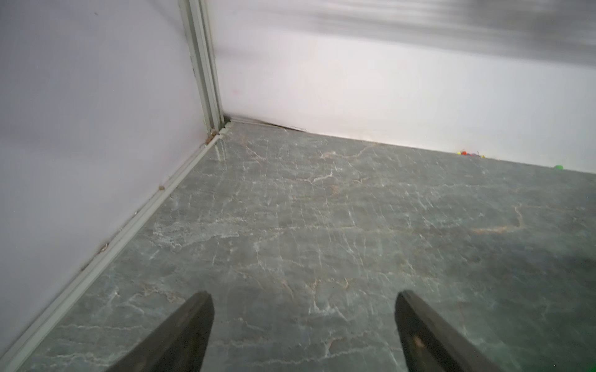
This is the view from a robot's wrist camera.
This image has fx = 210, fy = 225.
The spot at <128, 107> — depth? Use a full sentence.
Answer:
Judging by eye, the spot at <128, 107> is 26.7 centimetres from the camera.
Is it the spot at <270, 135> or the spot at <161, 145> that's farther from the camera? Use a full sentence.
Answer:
Of the two, the spot at <270, 135> and the spot at <161, 145>, the farther is the spot at <270, 135>.
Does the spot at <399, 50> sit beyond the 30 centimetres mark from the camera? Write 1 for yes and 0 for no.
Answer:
1
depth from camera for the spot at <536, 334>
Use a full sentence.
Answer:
The z-distance from the camera to the spot at <536, 334> is 18.7 centimetres.
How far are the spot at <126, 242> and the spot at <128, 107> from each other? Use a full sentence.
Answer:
The segment joining the spot at <126, 242> and the spot at <128, 107> has a length of 15.9 centimetres.
